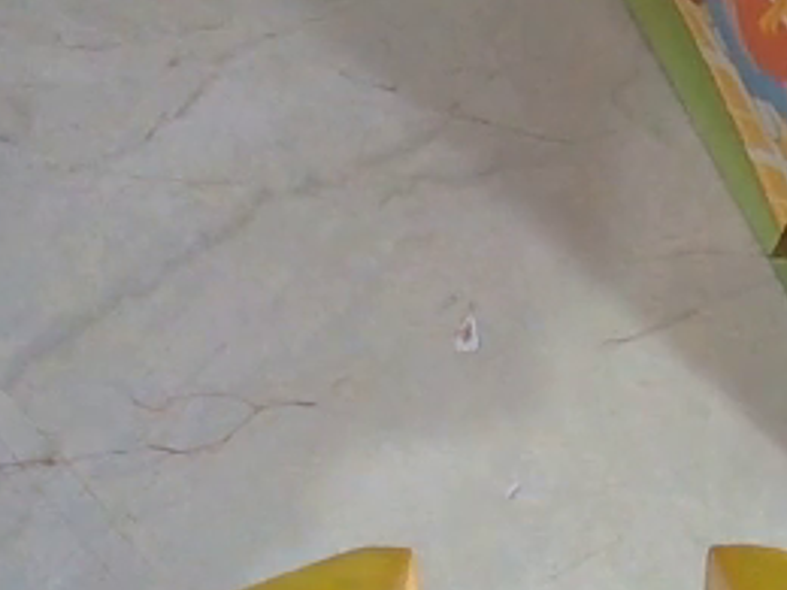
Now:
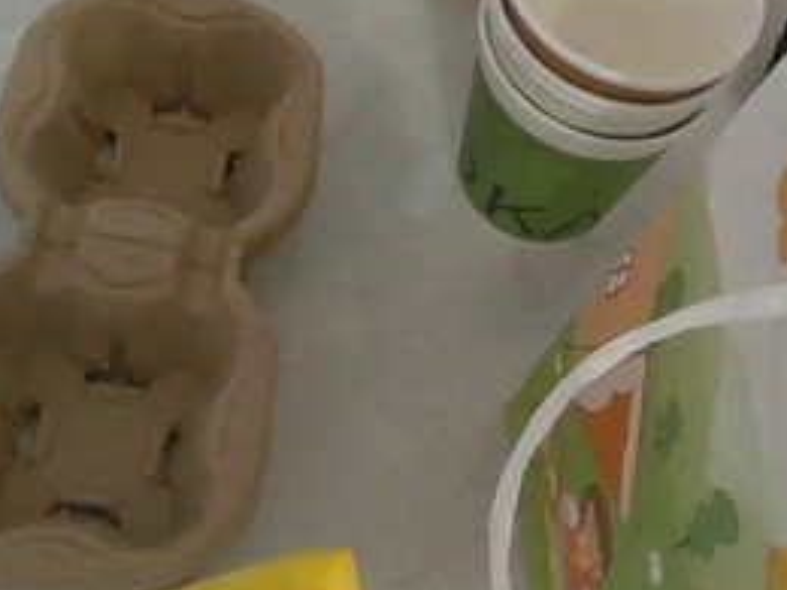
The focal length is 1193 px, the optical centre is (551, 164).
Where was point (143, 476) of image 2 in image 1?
out of view
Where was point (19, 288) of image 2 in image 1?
out of view
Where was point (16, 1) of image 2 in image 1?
out of view
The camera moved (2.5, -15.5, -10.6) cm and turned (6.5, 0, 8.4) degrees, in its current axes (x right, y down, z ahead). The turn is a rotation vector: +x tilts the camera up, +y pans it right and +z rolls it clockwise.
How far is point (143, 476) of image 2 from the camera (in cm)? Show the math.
Same point in image 1: out of view, so can't triangulate
Depth by eye ≈ 38.8 cm
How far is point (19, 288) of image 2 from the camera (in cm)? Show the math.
Same point in image 1: out of view, so can't triangulate
Depth by eye ≈ 37.5 cm
